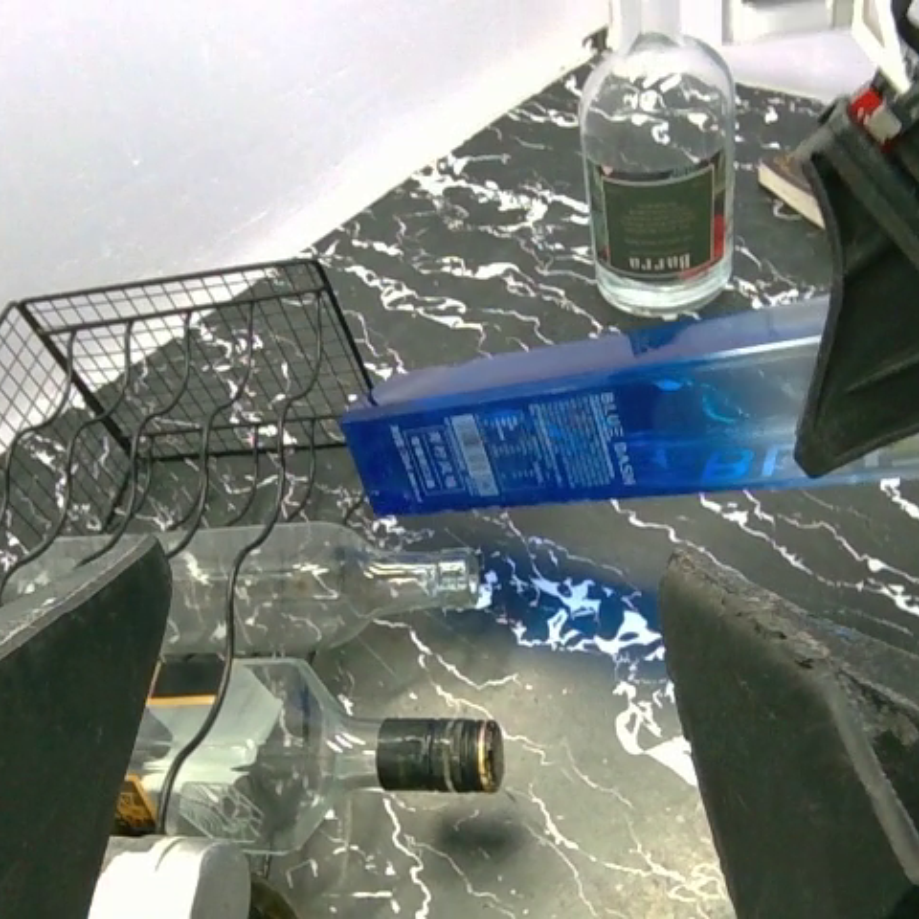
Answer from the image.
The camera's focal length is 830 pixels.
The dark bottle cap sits 0.204 metres from the gripper's fingertips.
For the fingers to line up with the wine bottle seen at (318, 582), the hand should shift 0.048 metres left.
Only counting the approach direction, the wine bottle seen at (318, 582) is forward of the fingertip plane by 0.138 metres.
